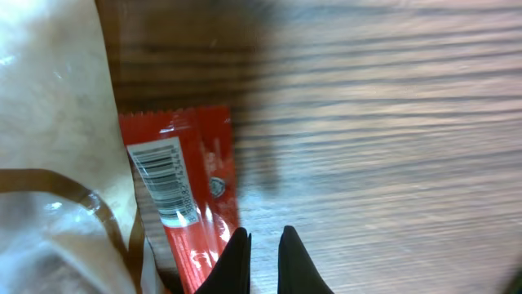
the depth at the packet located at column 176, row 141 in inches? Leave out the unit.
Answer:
3.4
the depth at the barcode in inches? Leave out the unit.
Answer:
3.3
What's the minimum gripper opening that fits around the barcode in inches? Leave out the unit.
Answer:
0.5
